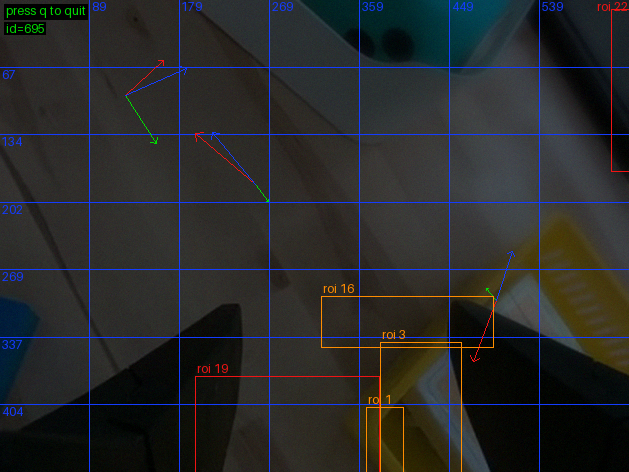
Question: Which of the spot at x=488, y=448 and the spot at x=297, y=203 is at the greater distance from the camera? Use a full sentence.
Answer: Depth comparison of the spot at x=488, y=448 and the spot at x=297, y=203: the farther is the spot at x=297, y=203.

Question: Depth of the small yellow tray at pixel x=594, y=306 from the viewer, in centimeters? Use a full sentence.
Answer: Relative to the camera, the small yellow tray at pixel x=594, y=306 sits at a depth of 25.5 cm.

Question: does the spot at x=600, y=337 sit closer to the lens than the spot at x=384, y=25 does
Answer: No.

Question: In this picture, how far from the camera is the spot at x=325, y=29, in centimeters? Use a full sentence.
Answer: Along the camera's viewing axis, the spot at x=325, y=29 is 22.2 cm out.

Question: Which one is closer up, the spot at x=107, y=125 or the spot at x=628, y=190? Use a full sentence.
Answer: Of the two, the spot at x=107, y=125 and the spot at x=628, y=190, the one nearest the camera is the spot at x=107, y=125.

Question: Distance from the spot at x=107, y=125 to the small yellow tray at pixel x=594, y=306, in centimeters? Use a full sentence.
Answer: From the small yellow tray at pixel x=594, y=306 to the spot at x=107, y=125 it is 25.9 cm.

